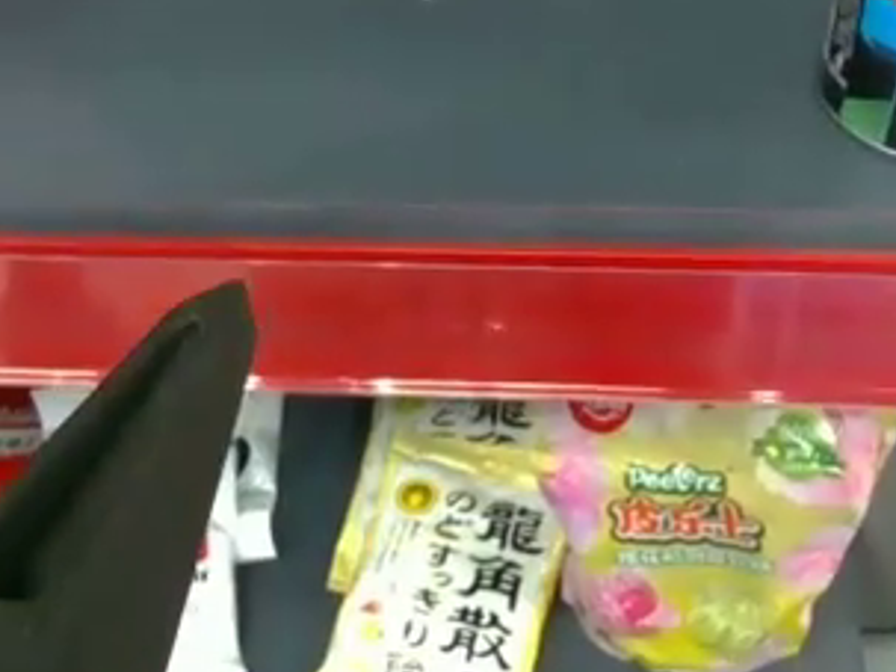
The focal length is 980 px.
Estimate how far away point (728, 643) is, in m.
0.548
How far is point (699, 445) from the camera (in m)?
0.478
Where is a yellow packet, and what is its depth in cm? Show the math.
Pixel: (448, 602)
Endpoints: (358, 577), (542, 623)
Apparent size = sqrt((542 - 358)^2 + (623 - 577)^2) = 190 px
Real size ≈ 11.5 cm
Distance from the camera = focal length * real size / apparent size = 980 * 11.5 / 190 = 59.3 cm
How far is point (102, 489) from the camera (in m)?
0.087
